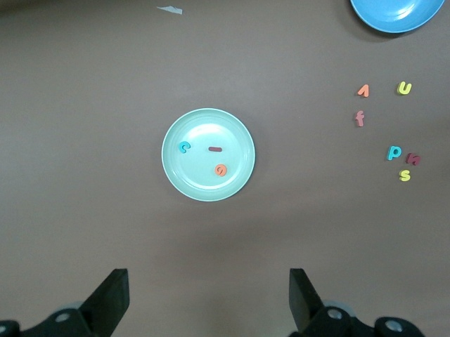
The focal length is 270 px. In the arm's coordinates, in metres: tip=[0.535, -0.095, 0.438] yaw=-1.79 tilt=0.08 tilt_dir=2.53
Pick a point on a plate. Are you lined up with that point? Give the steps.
Plate: at (208, 147)
Where the gripper would land: (228, 168)
Offset right in the image ≈ -0.042 m
Offset up in the image ≈ 0.047 m
Image right, in the arm's axes = (cos(yaw), sin(yaw)) = (cos(-1.79), sin(-1.79)) = (-0.217, -0.976)
Image up, in the arm's axes = (-sin(yaw), cos(yaw)) = (0.976, -0.217)
Move = offset right * image right + offset up * image up = -0.042 * (-0.217, -0.976) + 0.047 * (0.976, -0.217) = (0.055, 0.031) m
New position = tip + move = (0.535, -0.095) + (0.055, 0.031) = (0.590, -0.064) m
Length of the move = sqrt(0.055^2 + 0.031^2) = 0.063 m
Lined up (within 0.02 m)? 0.063 >= 0.02, so no
